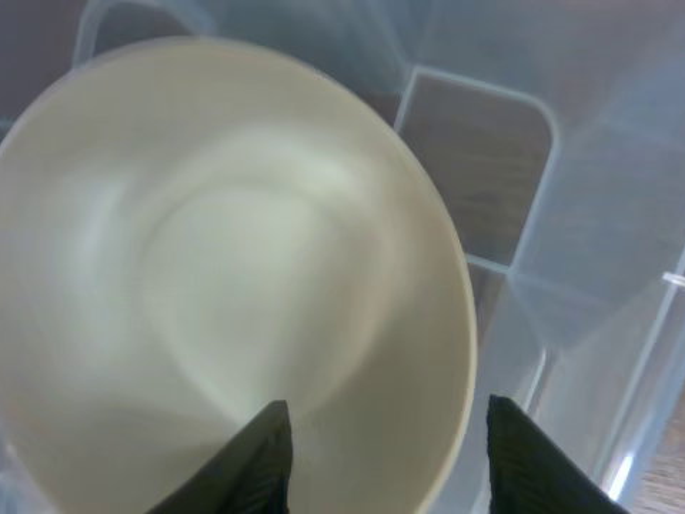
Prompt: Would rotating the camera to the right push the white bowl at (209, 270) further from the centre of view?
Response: yes

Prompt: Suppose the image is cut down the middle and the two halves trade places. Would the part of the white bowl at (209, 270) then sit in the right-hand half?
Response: yes

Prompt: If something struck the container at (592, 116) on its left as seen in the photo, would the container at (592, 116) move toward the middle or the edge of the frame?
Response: the edge

